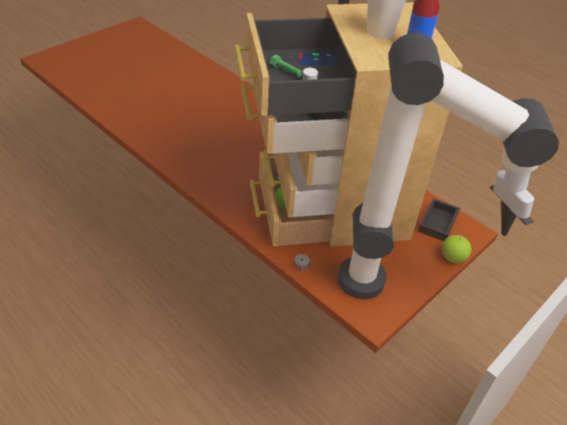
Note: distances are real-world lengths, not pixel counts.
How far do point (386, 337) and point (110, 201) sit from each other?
155.0 centimetres

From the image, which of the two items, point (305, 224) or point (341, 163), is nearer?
point (341, 163)

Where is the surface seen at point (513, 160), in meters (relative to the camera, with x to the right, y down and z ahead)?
(0.417, -0.094, 1.073)

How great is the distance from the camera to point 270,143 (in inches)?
49.50

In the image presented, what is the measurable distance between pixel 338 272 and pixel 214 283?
88.7 centimetres

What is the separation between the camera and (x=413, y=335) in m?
2.08

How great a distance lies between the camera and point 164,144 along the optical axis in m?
1.78

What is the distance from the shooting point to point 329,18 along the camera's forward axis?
1.37 meters

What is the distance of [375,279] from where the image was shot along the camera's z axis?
1.40m

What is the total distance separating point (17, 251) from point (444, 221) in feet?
5.30

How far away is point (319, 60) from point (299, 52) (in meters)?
0.06

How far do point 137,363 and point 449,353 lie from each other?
3.485 ft

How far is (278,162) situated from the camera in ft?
4.96

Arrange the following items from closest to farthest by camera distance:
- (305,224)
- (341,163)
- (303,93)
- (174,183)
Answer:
(303,93)
(341,163)
(305,224)
(174,183)

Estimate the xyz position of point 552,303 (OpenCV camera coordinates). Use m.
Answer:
(0.535, 0.182, 1.179)

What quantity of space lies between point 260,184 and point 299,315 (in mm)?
701

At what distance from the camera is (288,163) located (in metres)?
1.43

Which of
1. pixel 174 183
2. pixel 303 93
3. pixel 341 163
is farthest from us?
pixel 174 183

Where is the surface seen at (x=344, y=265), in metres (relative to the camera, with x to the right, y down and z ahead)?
(0.148, 0.128, 1.422)

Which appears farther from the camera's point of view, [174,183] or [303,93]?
[174,183]

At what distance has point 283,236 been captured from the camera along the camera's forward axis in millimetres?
1473

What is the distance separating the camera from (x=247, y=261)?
7.495 ft
